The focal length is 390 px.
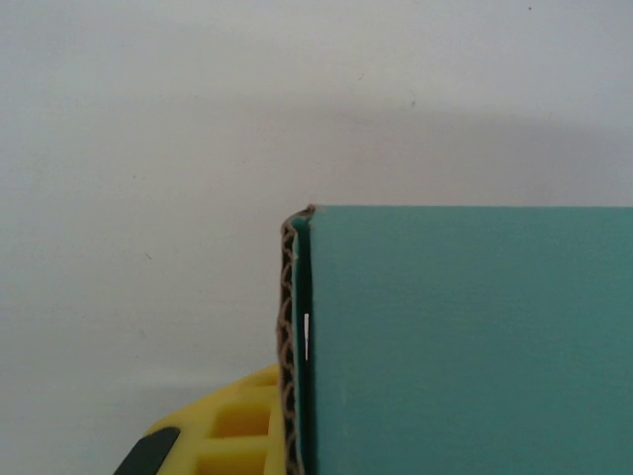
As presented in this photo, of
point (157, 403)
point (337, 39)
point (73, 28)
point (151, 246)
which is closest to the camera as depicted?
point (157, 403)

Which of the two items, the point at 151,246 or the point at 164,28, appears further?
the point at 164,28

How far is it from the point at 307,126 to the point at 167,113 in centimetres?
7.9

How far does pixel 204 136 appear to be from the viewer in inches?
8.43

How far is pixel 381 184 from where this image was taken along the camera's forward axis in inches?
9.11

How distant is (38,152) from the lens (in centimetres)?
19.0

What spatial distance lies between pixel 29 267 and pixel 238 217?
9.7 centimetres

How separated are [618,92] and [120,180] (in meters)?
0.38

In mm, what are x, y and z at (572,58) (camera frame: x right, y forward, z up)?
(213, 316, 147)

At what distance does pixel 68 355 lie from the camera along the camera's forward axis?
6.51 inches

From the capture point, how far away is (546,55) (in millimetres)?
309

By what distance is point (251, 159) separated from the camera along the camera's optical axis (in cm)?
21.6

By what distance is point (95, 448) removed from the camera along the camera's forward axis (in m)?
0.16

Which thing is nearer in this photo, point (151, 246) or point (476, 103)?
point (151, 246)

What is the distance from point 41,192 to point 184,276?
3.12 inches

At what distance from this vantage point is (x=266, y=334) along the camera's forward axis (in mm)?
188

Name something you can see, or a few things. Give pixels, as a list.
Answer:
- teal panel [465,336]

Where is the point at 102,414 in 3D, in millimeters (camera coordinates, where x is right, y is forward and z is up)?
(-89, 162, -74)
